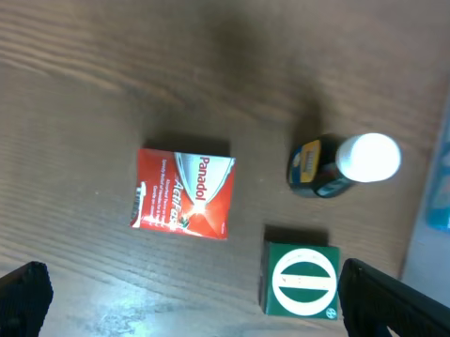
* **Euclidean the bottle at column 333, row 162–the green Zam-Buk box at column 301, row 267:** 10.4 cm
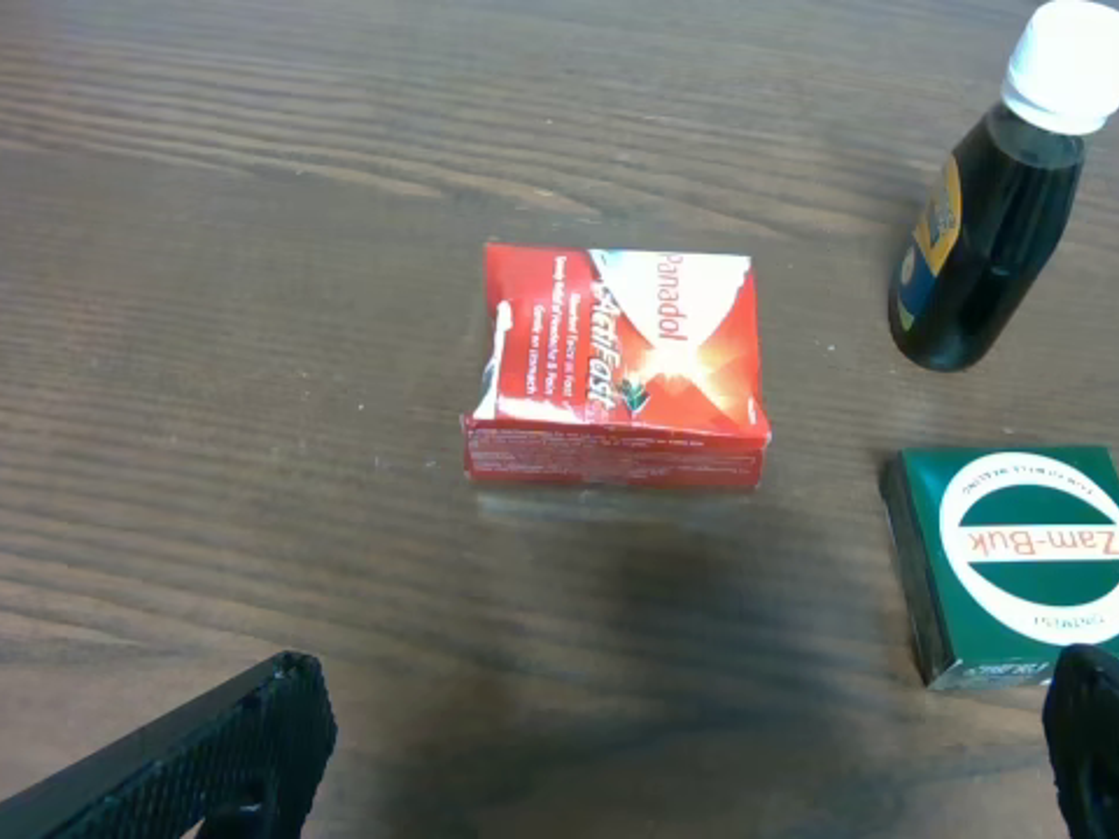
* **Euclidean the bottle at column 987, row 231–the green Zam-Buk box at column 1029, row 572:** 9.8 cm
